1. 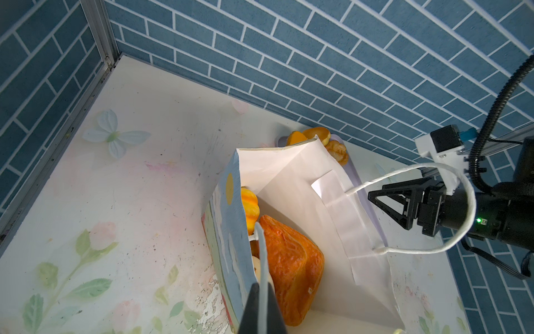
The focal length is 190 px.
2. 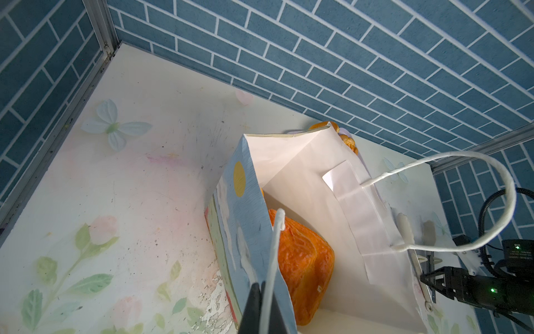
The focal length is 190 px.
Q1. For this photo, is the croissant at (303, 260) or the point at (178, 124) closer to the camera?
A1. The croissant at (303, 260)

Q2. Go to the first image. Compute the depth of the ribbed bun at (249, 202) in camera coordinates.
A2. About 27.8 cm

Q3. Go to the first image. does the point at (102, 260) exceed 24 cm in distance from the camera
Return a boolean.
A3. True

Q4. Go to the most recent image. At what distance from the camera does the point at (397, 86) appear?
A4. About 51.8 cm

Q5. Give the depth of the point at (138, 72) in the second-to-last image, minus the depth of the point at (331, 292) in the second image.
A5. 23.3 cm

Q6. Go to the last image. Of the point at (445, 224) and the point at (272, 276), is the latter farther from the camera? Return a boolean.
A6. False

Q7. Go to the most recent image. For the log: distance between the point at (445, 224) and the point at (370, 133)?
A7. About 40.8 cm

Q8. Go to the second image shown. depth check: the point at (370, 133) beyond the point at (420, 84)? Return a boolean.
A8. True

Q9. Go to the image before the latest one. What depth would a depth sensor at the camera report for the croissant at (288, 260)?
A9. About 24.5 cm

